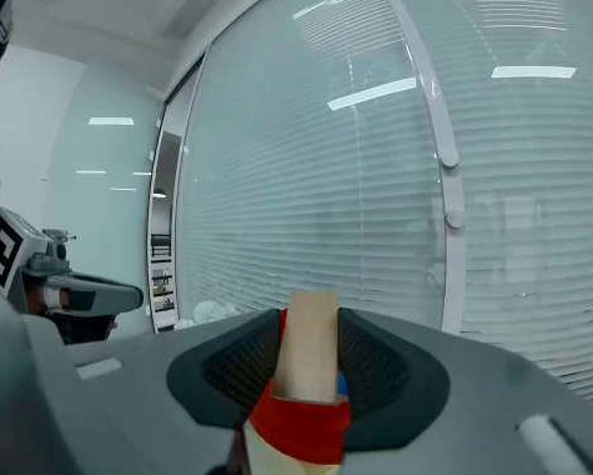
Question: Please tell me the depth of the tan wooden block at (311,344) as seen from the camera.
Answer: Approximately 10.6 cm.

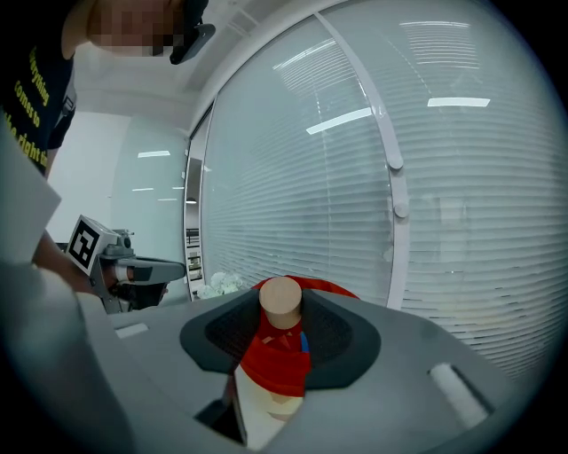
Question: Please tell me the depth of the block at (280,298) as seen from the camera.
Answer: Approximately 9.4 cm.

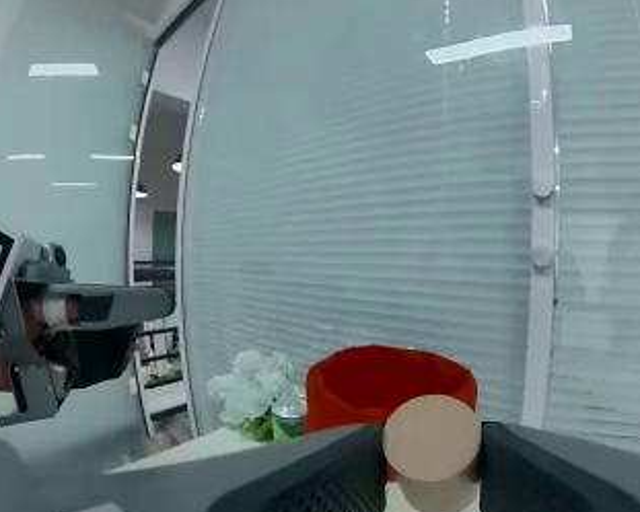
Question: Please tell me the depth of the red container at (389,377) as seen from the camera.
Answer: Approximately 37.9 cm.

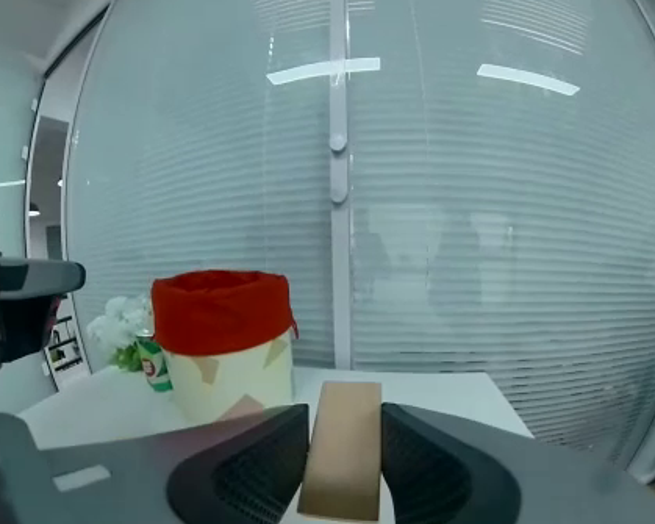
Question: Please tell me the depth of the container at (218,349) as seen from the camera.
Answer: Approximately 22.9 cm.

